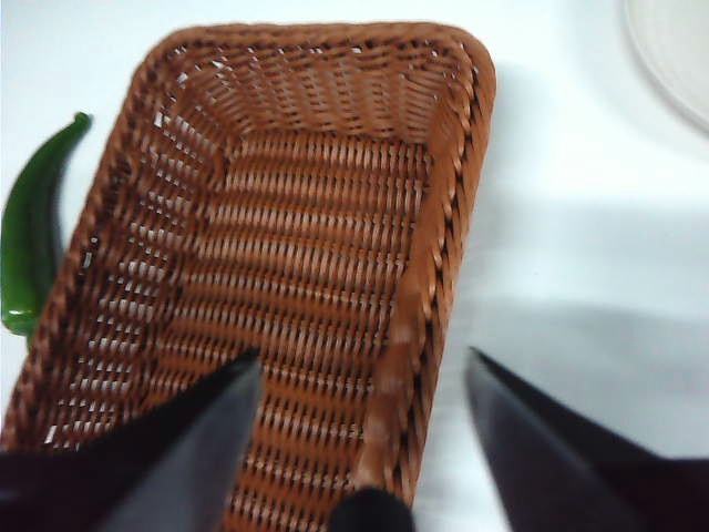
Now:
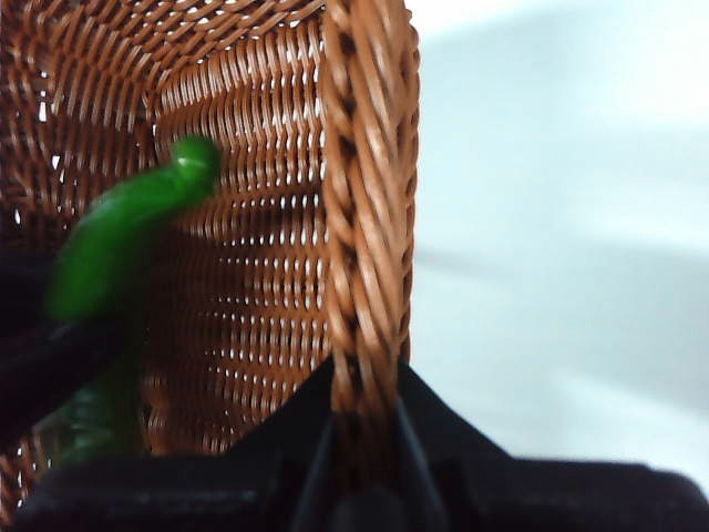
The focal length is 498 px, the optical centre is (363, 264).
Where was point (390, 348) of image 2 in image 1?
moved
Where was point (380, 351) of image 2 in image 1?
moved
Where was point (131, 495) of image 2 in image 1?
on the gripper
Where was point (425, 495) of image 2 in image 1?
on the gripper
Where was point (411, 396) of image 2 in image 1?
on the gripper
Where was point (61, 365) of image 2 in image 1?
out of view
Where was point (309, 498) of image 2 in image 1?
on the gripper
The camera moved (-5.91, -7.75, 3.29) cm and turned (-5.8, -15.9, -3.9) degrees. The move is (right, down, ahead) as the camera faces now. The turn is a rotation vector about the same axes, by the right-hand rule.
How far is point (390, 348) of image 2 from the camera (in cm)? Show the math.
Same point in image 1: it moved, so can't triangulate
Estimated depth ≈ 10.0 cm
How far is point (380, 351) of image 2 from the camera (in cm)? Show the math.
Same point in image 1: it moved, so can't triangulate
Estimated depth ≈ 9.9 cm
